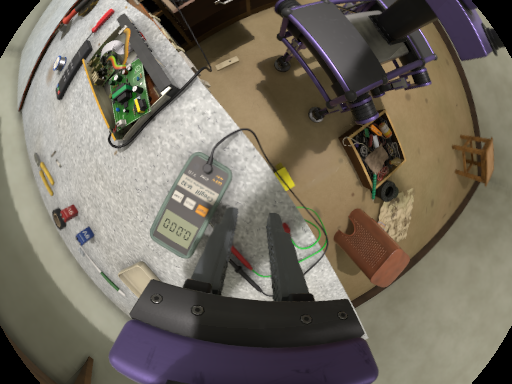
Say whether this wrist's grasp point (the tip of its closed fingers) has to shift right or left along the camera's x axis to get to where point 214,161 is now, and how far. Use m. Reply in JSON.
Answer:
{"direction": "left", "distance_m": 0.046}

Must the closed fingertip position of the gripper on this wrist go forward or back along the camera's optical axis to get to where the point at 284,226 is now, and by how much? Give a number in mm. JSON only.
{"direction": "forward", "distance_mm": 79}

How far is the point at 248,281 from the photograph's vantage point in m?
0.278

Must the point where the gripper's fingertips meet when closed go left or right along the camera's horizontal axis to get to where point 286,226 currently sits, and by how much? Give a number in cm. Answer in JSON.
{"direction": "right", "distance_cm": 4.7}

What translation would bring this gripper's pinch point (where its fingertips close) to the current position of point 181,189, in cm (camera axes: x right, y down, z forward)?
(-8.6, -2.8, 3.0)

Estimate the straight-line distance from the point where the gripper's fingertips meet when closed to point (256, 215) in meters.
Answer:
0.087

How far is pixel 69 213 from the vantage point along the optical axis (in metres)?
0.230

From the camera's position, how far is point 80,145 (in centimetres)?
21.6

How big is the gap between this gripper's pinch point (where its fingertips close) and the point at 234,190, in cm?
8.5

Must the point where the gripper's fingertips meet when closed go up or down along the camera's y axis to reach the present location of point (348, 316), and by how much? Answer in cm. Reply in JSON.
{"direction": "down", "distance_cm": 2.2}

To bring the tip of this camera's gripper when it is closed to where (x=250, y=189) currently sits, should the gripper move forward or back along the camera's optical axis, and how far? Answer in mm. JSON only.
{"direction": "forward", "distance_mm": 75}

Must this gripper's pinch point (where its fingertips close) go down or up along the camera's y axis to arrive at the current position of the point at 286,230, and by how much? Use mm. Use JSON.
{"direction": "down", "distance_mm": 30}

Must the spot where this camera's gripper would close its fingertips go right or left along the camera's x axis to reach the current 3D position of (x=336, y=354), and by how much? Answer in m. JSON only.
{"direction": "right", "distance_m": 0.028}

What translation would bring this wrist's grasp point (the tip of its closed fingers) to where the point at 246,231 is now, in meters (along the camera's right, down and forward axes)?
(-0.011, 0.035, 0.094)

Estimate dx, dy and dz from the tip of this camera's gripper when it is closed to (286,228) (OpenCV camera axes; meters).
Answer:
(0.046, 0.026, 0.073)

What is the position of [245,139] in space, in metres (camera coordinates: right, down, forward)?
(-0.014, -0.069, 0.222)

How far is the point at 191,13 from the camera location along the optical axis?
1.090 ft

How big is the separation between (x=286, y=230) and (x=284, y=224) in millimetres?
12
